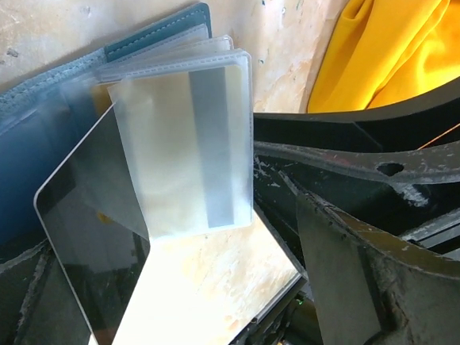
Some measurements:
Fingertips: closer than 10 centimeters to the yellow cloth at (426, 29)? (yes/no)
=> no
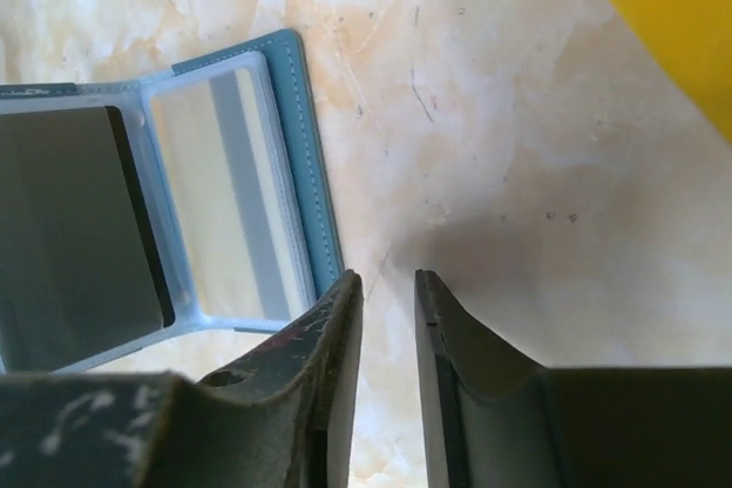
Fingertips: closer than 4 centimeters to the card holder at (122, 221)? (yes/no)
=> no
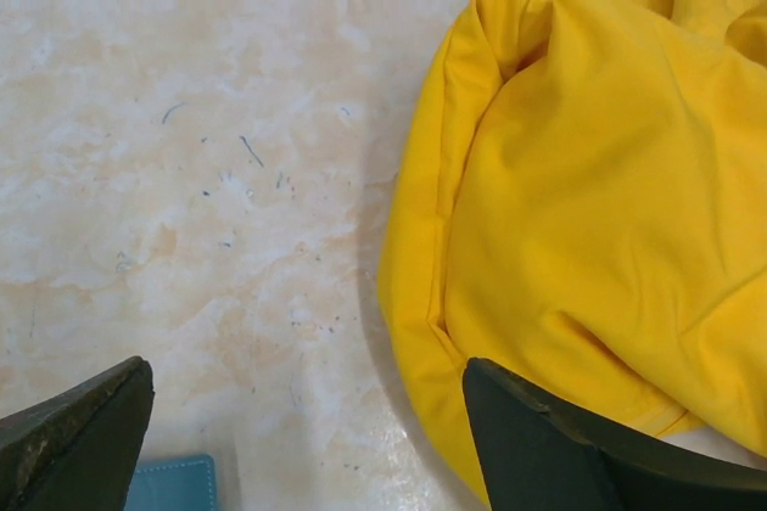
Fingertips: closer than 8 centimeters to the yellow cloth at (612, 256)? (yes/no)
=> no
